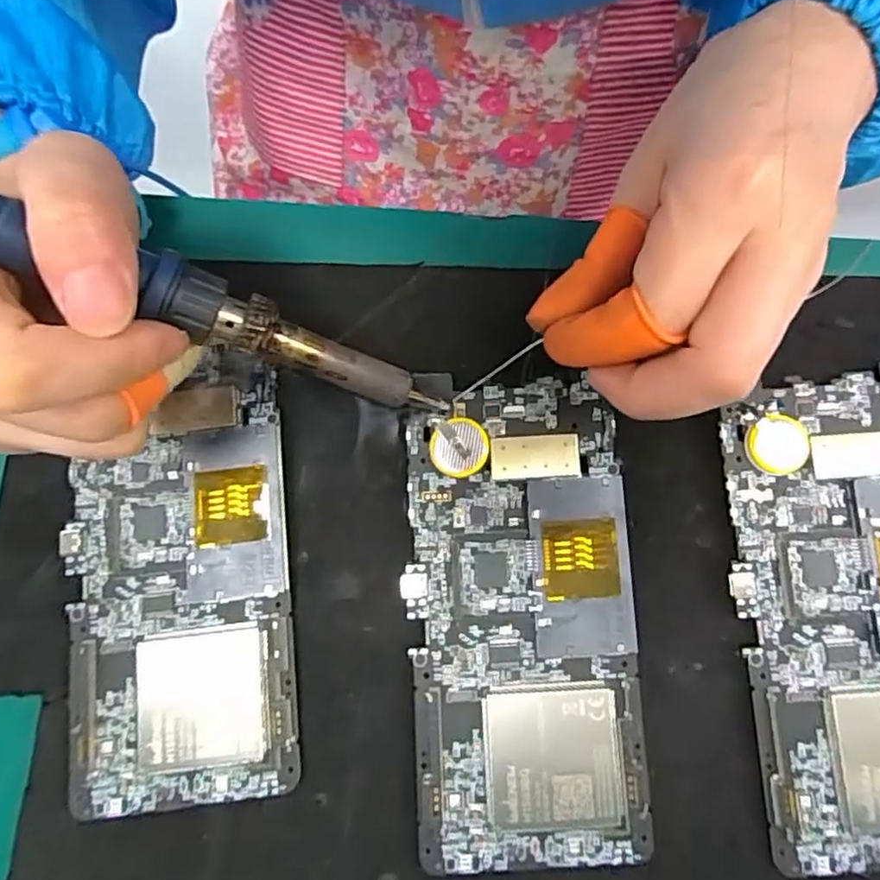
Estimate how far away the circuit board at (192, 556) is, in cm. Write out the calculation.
Endpoints: (207, 350), (234, 802)
Physical size: about 15.2 cm
Size in pixels = sqrt((234 - 207)^2 + (802 - 350)^2) = 453 px
Focal length: about 650 px
Depth = focal length * physical size / size in pixels = 650 * 15.2 / 453 = 21.8 cm
